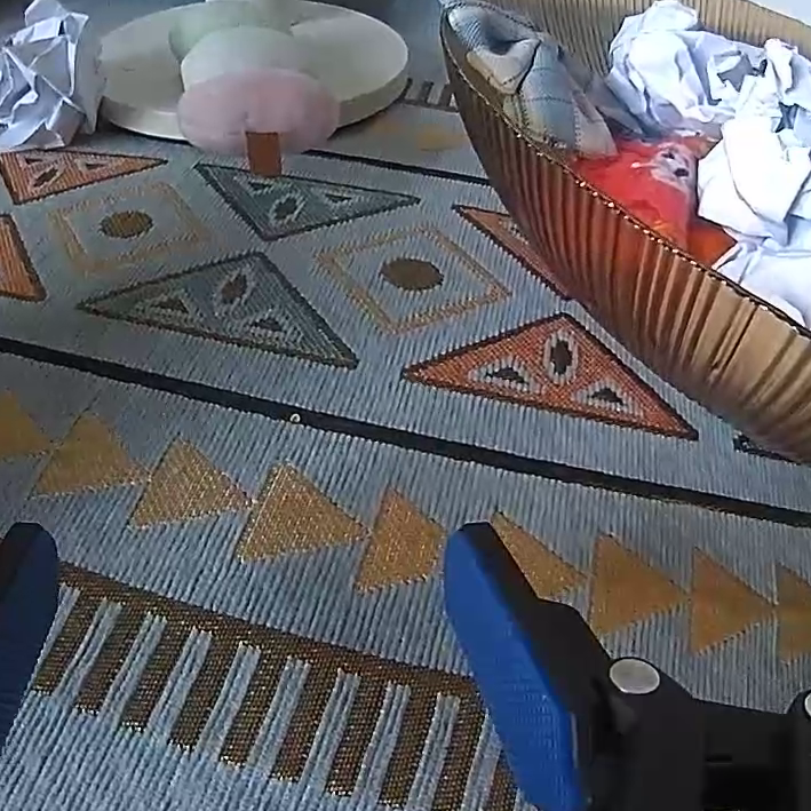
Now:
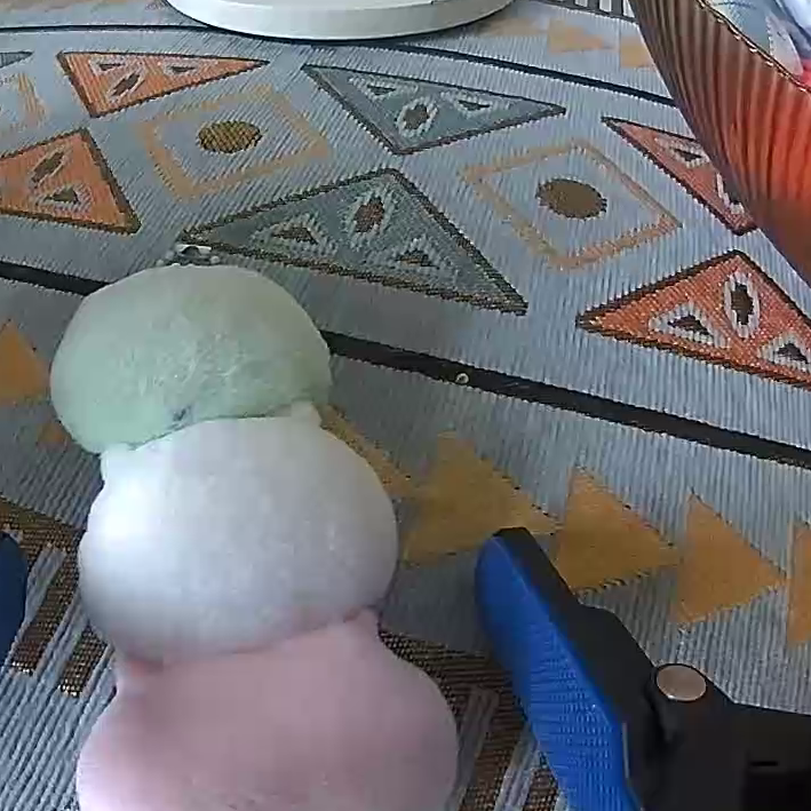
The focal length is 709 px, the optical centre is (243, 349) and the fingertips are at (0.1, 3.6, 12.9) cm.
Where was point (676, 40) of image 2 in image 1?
[491, 139]
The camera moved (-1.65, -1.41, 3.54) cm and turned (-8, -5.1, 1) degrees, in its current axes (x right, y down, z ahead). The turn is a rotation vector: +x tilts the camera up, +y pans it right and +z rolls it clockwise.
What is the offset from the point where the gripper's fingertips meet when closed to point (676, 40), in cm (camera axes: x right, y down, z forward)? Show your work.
Same point in image 1: (491, 139)
Lens distortion: too large to triangulate
Depth ≈ 11.7 cm
Right of the camera ≈ 9.0 cm
Down from the camera ≈ -6.4 cm
From the fingertips = (right, down, depth) - fingertips = (9.0, -6.4, 11.7) - (0.1, 3.6, 12.9) = (8.9, -10.0, -1.2) cm
Would closing now pinch that exact spot? no
